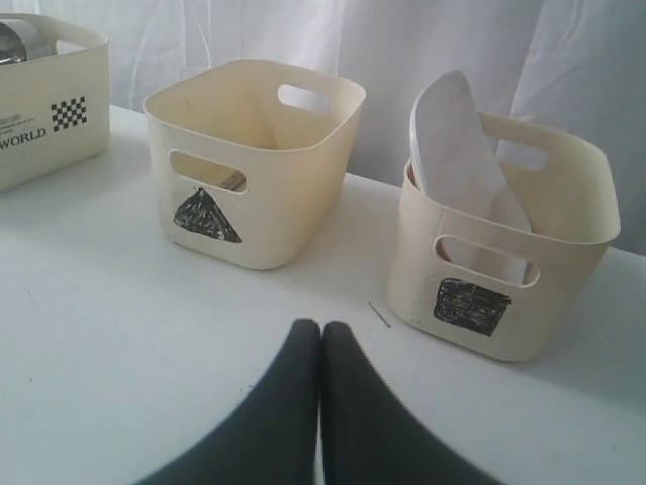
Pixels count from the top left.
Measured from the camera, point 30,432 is 34 cm away.
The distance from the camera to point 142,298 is 46 cm.
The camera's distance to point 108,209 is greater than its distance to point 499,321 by 16 cm.
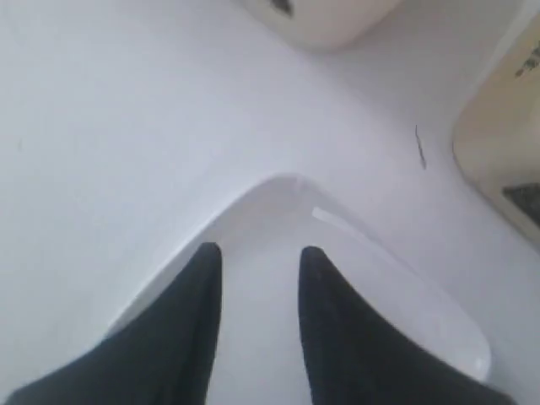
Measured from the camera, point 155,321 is 8 cm away.
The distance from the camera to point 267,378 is 28 cm.
